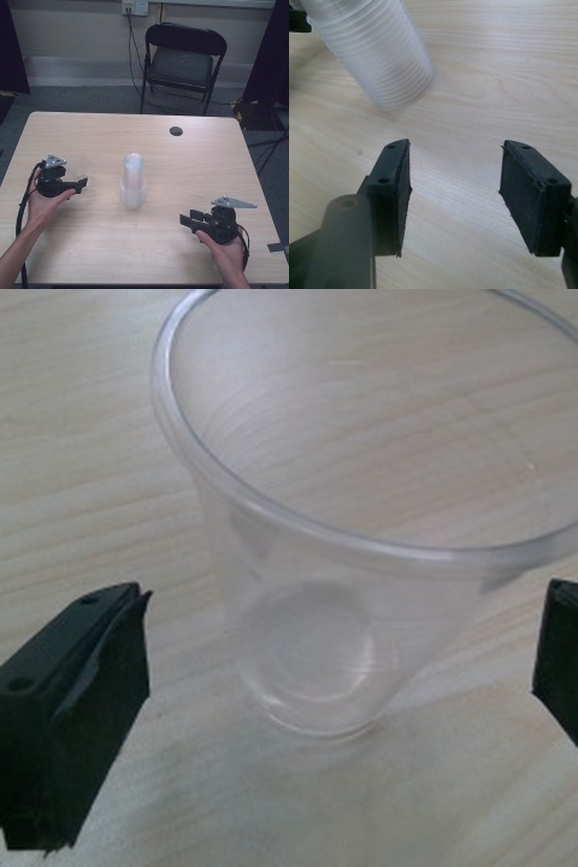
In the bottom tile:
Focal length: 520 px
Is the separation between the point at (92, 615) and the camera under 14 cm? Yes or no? Yes.
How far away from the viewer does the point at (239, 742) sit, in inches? Roughly 5.4 in.
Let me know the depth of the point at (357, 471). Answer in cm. Roughly 19.5 cm.
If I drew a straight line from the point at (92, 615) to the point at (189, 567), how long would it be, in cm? Roughly 8.4 cm.
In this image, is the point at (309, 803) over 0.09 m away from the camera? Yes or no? Yes.
